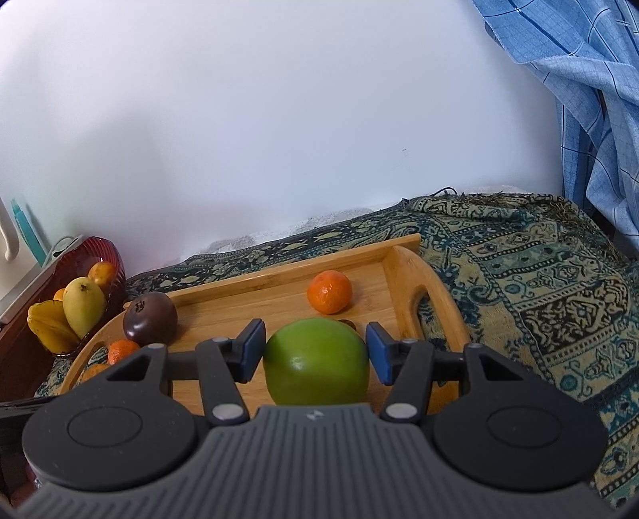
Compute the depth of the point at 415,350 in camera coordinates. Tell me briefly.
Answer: The camera sees the point at 415,350 at a depth of 0.087 m.
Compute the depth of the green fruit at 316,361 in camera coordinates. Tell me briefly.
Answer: The camera sees the green fruit at 316,361 at a depth of 0.118 m.
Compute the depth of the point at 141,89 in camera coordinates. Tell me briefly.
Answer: The camera sees the point at 141,89 at a depth of 0.391 m.
